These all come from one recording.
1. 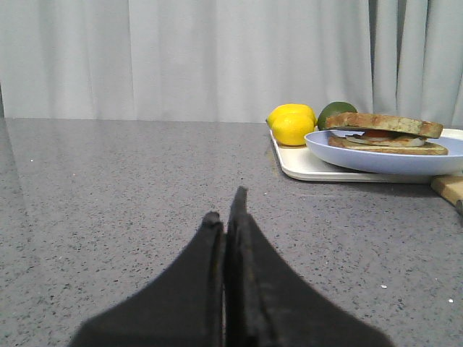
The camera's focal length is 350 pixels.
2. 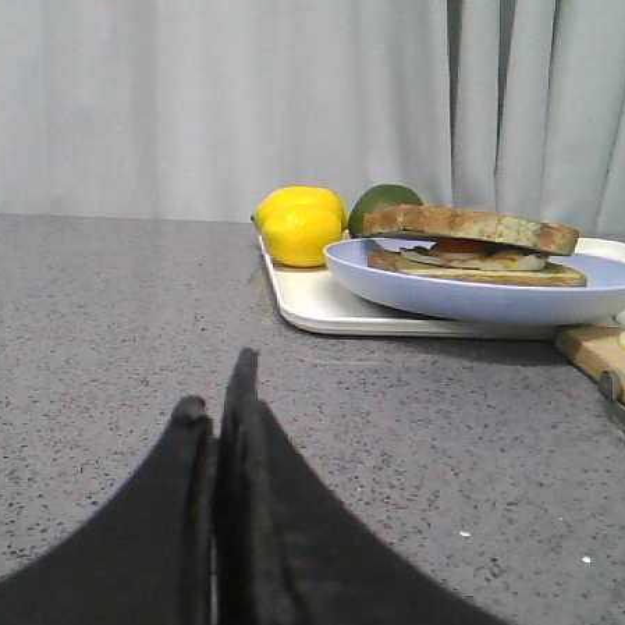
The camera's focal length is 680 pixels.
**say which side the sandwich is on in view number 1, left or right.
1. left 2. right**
2. right

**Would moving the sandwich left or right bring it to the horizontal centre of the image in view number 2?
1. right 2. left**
2. left

